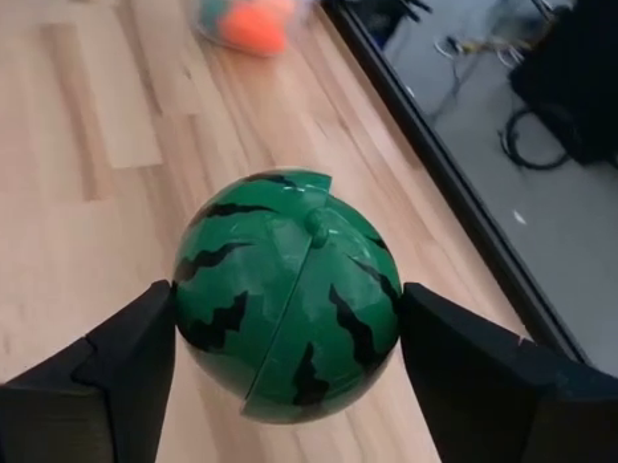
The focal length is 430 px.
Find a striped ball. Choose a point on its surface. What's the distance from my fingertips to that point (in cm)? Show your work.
Where the fingertips would meet: at (298, 301), depth ≈ 10.9 cm
Striped ball: at (287, 293), depth ≈ 8.9 cm
Ahead = object depth − fingertip depth = 8.9 − 10.9 = -2.0 cm
Right of the fingertips ≈ -0.4 cm
Down from the fingertips ≈ -0.5 cm
Straight-line distance = √(ahead² + right² + down²) = √((-2.0)² + (-0.4)² + (-0.5)²) = 2.1 cm
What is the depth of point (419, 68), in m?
2.051
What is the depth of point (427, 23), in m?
2.295
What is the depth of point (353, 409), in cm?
28.6
